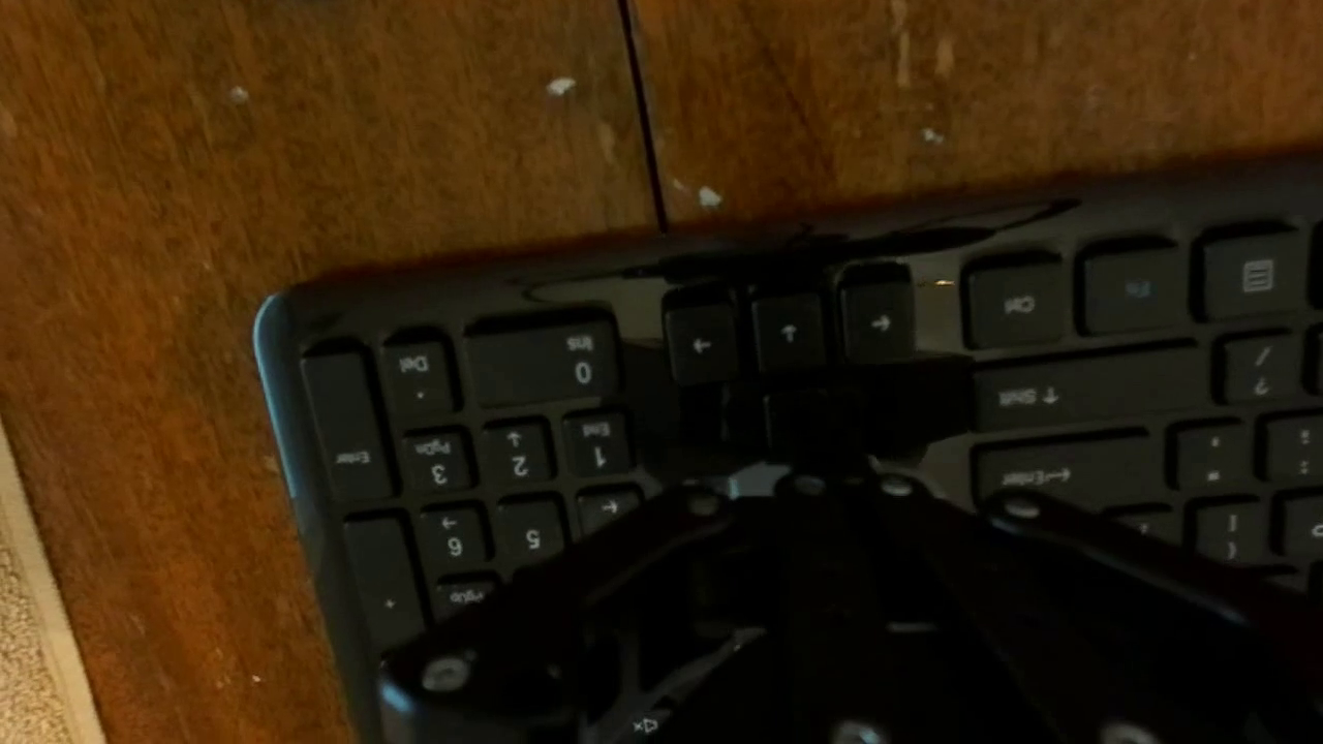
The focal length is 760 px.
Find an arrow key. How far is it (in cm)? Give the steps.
Pixel: (791, 331)
Opposite edges: (785, 296), (794, 367)
Size in pixels = sqrt((794 - 785)^2 + (367 - 296)^2) = 72 px
Real size ≈ 1.6 cm
Depth = focal length * real size / size in pixels = 760 * 1.6 / 72 = 16.9 cm
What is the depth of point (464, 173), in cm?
17.3
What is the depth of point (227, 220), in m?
0.178
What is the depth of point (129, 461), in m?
0.201
